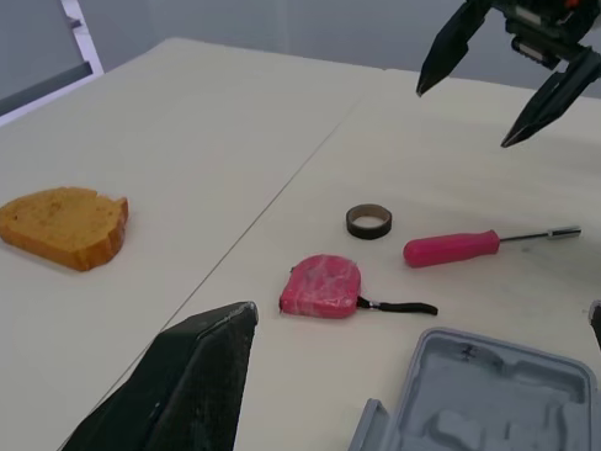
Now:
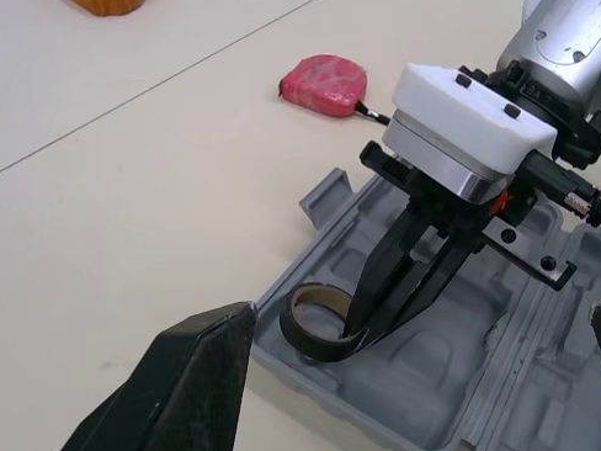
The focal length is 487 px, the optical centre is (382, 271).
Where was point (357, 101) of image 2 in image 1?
[357, 298]
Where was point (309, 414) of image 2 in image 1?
out of view
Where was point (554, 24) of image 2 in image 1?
moved
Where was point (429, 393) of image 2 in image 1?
out of view
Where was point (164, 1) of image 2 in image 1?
[142, 236]
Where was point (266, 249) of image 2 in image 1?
out of view
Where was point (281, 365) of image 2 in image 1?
out of view
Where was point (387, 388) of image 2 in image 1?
out of view
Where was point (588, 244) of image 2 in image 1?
out of view
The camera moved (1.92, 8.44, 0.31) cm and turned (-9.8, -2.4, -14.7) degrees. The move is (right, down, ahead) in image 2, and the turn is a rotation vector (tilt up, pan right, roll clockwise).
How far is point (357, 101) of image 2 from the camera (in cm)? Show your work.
Same point in image 1: (357, 298)
Lens distortion: small
Corrected for the turn = (357, 298) rotated by (9.8, 2.4, 14.7) degrees = (382, 211)
Disparity in y = 211 - 101 = 110 px
Pixels from centre = 211 - 271 = -60 px
Depth = (focal length · move down - pixels from centre · move ahead) / disparity = (487 · 8.44 - (-60) · 0.31) / 110 = (4110.28 - (-18.6)) / 110 = 4128.88 / 110 = 37.5 cm
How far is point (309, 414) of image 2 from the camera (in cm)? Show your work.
Same point in image 1: out of view, so can't triangulate
Estimated depth ≈ 23.3 cm
